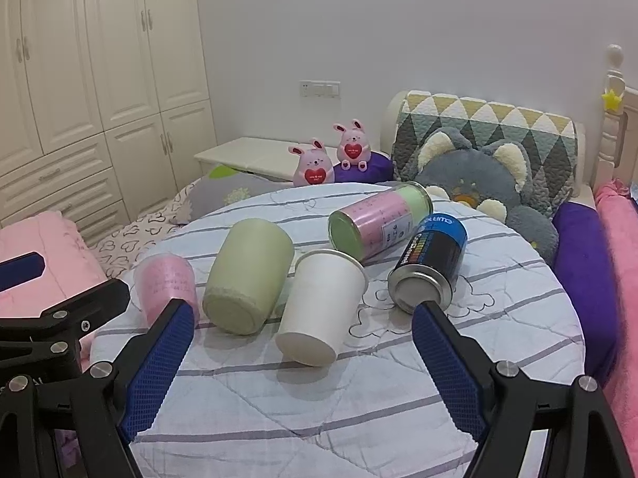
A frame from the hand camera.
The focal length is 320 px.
**To swap the pink cup near (165, 277) and the white paper cup near (331, 282), which way should someone at the camera slide the pink cup near (165, 277), left or right?**
right

**Suppose the photo fades out column by column, beginning on the left. Is the pink cup near (165, 277) gone before the middle of the picture?**
yes

